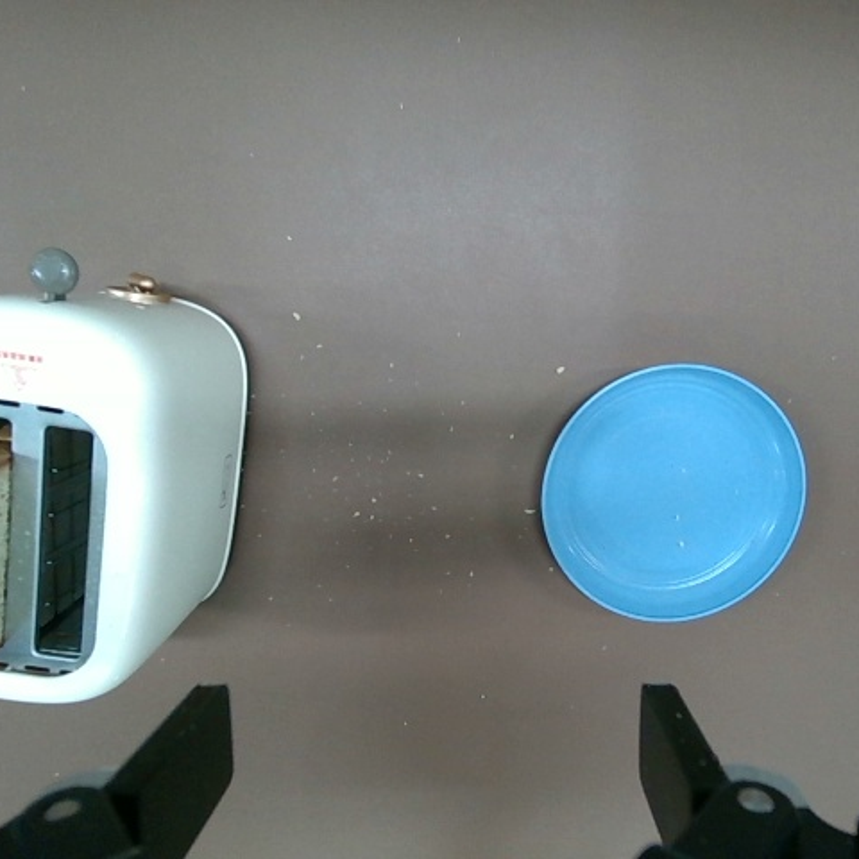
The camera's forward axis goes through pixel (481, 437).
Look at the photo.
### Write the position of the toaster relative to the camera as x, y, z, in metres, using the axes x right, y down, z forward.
(-0.186, -0.026, 0.349)

